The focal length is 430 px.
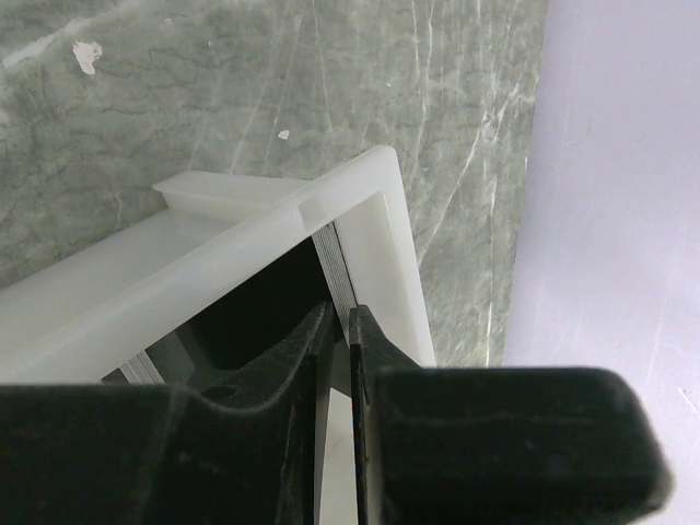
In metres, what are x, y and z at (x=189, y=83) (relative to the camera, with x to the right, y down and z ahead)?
(-0.061, -0.063, 0.154)

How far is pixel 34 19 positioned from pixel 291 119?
9.3 centimetres

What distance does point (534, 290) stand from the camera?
44.8 centimetres

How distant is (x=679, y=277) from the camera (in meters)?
0.359

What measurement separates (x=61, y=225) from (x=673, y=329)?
43.9 centimetres

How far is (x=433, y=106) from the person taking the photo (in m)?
0.262

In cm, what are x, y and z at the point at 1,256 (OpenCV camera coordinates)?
(-10.4, -0.1, 12.4)

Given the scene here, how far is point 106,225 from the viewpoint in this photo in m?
0.142

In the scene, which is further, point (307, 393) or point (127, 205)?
point (127, 205)

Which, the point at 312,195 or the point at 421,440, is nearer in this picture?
the point at 421,440

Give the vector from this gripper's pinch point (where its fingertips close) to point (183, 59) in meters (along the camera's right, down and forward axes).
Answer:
(-0.059, -0.087, 0.001)

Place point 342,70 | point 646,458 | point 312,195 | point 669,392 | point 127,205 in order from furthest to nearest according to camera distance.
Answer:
point 669,392 > point 342,70 > point 127,205 > point 312,195 > point 646,458

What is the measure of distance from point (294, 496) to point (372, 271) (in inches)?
3.26

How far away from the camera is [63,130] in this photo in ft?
0.423

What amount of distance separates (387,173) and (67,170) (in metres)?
0.099

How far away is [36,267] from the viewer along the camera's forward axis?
130 millimetres

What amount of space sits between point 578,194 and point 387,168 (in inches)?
13.64

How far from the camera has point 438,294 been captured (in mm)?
306

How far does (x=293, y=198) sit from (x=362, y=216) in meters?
0.030

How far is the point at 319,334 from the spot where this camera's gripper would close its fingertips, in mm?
37

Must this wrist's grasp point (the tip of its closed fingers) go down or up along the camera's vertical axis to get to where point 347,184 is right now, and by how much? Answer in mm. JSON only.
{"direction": "up", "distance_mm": 37}

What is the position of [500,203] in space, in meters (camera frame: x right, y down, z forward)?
(0.117, -0.046, 0.354)

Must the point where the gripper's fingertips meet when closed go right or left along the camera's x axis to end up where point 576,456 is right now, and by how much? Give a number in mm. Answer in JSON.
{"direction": "right", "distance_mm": 18}

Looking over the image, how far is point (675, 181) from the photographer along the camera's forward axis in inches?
13.91

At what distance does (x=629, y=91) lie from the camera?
368 millimetres

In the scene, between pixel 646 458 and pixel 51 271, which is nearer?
pixel 646 458

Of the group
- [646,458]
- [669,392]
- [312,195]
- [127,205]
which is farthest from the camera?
[669,392]
